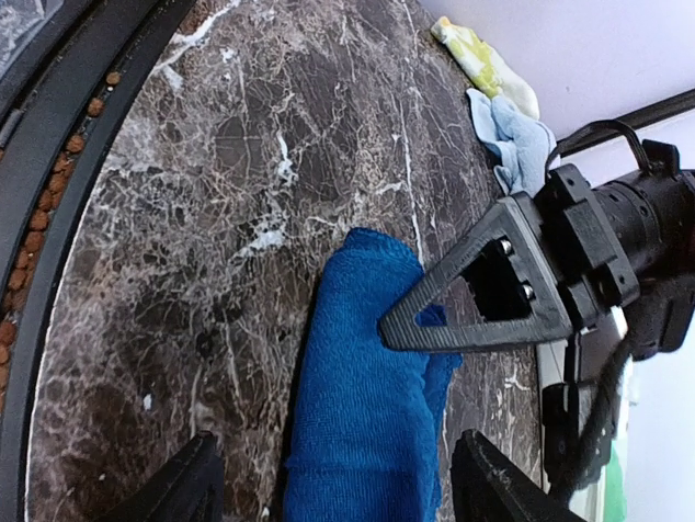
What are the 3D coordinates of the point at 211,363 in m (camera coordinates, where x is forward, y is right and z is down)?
(0.139, -0.054, 0.041)

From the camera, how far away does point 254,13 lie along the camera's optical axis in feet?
0.665

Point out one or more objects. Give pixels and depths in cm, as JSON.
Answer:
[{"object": "blue towel", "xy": [368, 382], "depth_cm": 14.4}]

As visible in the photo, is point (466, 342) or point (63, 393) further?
point (466, 342)

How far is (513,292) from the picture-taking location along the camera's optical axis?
15.2 cm

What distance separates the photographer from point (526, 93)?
524 mm

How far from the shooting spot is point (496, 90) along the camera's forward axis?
1.572 feet

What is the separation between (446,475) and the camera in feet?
0.745

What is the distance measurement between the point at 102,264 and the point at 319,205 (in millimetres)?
117

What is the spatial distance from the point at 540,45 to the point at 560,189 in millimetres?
567

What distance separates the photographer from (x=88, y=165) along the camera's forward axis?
119mm

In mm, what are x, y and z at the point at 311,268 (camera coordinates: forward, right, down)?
(188, -18, 4)

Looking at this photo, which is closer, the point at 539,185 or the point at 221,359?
the point at 221,359

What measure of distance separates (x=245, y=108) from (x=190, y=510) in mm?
179

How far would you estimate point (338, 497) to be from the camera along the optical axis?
0.117m

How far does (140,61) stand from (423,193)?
216 millimetres

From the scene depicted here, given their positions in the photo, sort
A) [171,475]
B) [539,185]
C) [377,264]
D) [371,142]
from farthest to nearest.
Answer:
[539,185]
[371,142]
[377,264]
[171,475]

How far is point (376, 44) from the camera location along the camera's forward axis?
11.86 inches
